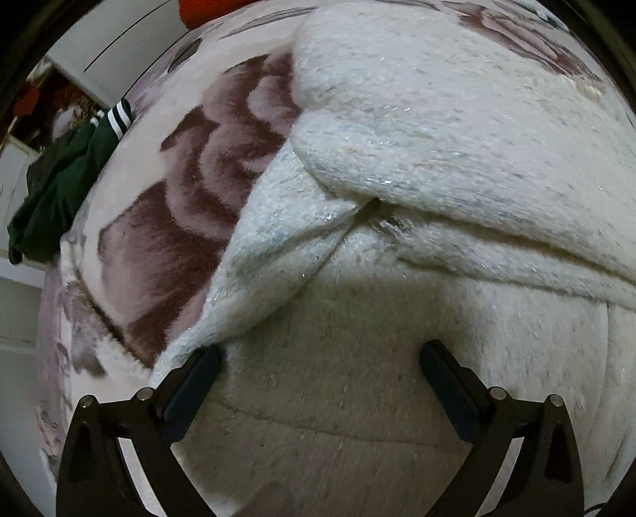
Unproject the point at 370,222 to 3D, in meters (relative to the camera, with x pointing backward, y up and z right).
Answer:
(-0.112, 0.023, 0.022)

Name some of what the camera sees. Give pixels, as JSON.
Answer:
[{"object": "floral blanket", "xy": [174, 222]}, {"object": "red garment", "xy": [207, 10]}, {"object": "dark green garment", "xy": [52, 191]}, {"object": "fuzzy white garment", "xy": [417, 167]}]

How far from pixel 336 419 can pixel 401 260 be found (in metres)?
0.080

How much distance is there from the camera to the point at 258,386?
10.5 cm

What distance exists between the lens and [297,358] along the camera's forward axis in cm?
10.7

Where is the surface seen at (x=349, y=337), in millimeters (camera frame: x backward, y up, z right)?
(-107, -29, 12)

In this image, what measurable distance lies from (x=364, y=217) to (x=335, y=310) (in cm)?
4.5

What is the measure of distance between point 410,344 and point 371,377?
0.076ft

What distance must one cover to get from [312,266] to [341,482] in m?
0.107

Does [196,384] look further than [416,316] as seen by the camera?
No

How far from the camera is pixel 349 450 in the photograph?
0.301 feet

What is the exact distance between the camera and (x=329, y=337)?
0.108 metres

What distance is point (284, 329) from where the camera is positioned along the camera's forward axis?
4.37 inches

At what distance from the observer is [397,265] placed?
112 mm

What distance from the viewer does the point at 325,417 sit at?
0.098 meters

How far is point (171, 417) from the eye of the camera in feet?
0.201

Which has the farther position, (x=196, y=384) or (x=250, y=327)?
(x=250, y=327)
